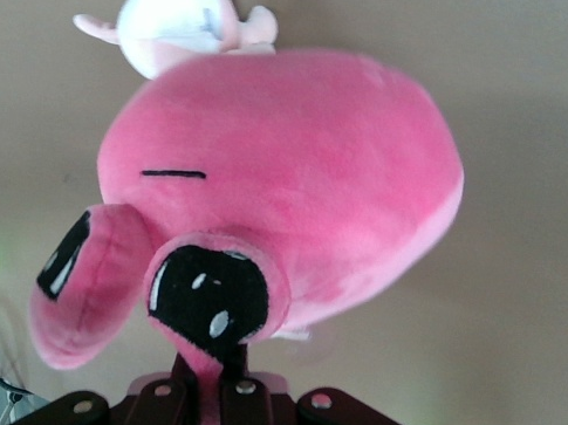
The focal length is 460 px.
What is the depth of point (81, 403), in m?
0.109
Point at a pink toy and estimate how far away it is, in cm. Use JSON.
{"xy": [274, 185], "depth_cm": 17.0}
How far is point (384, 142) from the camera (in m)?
0.184
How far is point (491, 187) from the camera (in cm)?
46.8
